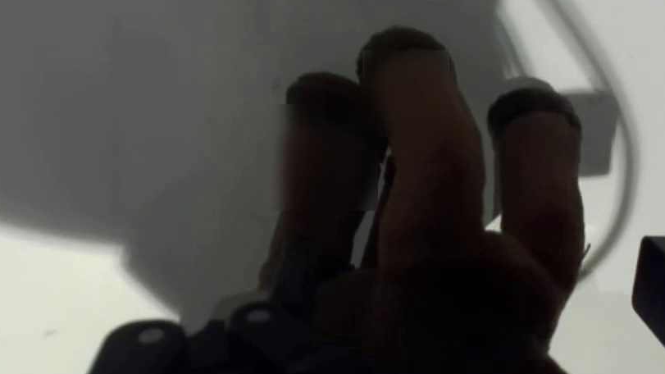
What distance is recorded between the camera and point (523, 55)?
8.65 inches

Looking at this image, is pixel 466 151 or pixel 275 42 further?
pixel 275 42

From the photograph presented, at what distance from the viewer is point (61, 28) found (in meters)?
0.193

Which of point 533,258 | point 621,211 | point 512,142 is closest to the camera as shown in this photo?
point 533,258

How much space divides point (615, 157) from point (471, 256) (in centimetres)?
12.0

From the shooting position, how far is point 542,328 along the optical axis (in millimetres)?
149

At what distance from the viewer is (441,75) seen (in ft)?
0.588

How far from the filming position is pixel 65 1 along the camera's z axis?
191 mm

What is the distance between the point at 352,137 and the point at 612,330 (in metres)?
0.154

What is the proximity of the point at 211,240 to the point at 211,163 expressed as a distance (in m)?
0.028

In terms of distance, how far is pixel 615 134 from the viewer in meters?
0.234

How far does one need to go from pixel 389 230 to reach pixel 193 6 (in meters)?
0.100

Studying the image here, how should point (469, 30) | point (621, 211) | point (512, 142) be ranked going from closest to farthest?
point (512, 142) < point (469, 30) < point (621, 211)

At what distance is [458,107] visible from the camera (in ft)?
0.561

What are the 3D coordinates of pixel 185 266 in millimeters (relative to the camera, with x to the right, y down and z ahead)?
(-52, 28, 218)

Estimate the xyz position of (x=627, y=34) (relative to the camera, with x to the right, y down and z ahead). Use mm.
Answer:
(114, -59, 224)

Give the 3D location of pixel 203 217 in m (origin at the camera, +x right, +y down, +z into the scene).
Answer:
(-0.045, 0.011, 0.215)

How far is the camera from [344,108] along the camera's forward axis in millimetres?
190

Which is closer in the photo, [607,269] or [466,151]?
[466,151]

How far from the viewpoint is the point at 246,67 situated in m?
0.205

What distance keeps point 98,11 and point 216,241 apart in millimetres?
85

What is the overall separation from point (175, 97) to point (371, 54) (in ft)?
0.220

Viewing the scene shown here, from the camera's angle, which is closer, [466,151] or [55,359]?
[466,151]
